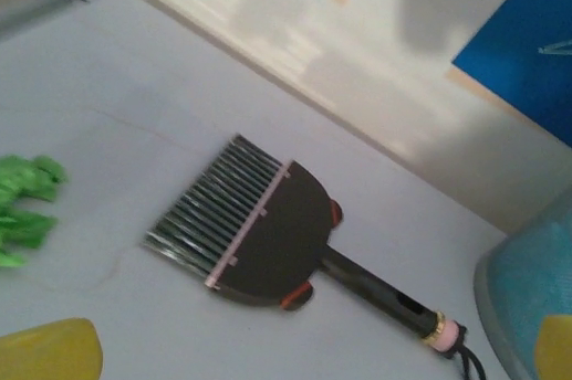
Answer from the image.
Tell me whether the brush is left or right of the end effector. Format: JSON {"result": "left"}
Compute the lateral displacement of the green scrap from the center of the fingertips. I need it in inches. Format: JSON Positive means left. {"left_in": 7.0}
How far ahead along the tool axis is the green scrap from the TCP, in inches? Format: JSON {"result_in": 5.7}
